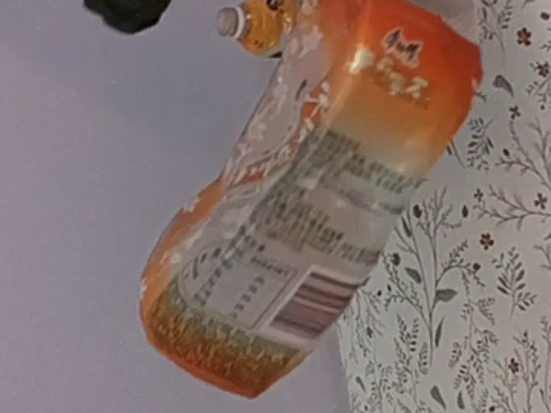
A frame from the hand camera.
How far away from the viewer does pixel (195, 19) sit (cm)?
About 79.0 cm.
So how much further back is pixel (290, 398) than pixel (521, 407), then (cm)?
About 28.2 cm further away.
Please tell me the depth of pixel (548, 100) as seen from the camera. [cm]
Its depth is about 39.4 cm.
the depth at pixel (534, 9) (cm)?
Its depth is about 39.0 cm.
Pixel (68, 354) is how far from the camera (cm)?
That's 62.5 cm.
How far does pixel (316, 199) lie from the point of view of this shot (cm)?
12.3 cm.
